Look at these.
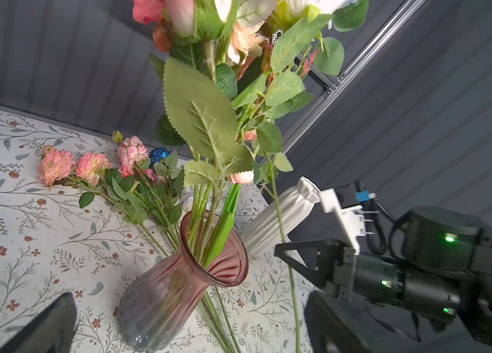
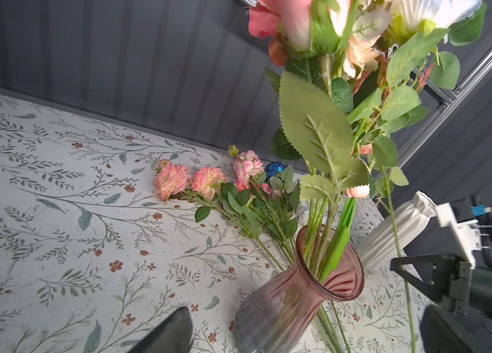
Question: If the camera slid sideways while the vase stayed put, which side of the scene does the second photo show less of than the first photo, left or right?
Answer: Right

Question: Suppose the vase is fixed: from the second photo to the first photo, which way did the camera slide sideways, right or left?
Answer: Right

